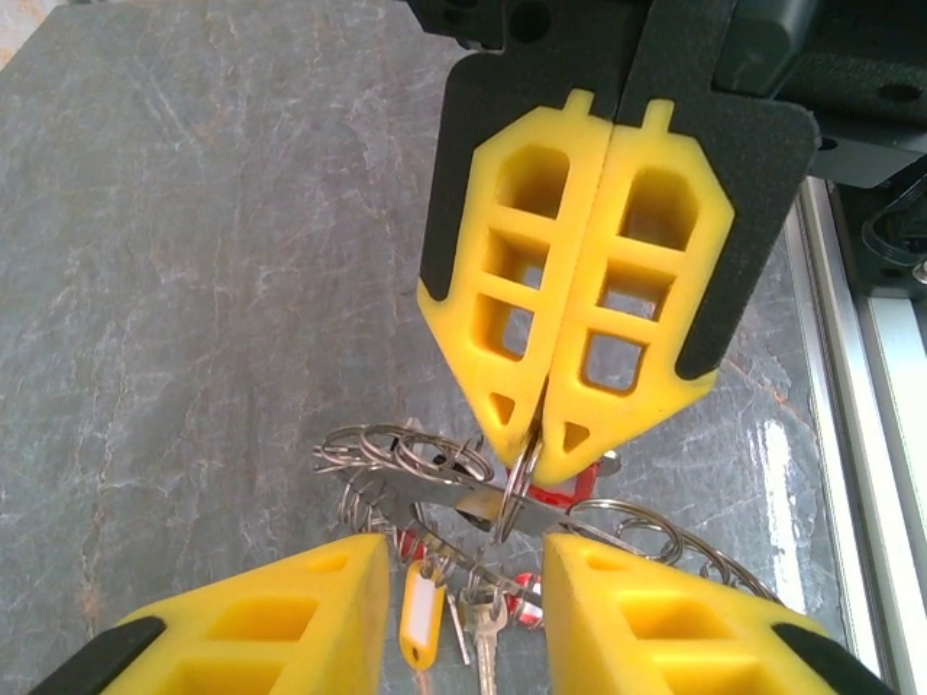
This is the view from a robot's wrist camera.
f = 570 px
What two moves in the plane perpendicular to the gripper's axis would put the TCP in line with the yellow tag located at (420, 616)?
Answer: left by 18 millimeters, then down by 137 millimeters
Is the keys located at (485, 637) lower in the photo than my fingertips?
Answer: yes
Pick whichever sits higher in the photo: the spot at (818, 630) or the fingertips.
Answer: the fingertips
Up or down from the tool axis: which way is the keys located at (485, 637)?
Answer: down
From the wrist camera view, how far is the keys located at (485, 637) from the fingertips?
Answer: 188 millimeters
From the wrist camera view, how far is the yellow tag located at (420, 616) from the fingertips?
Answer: 170 millimeters
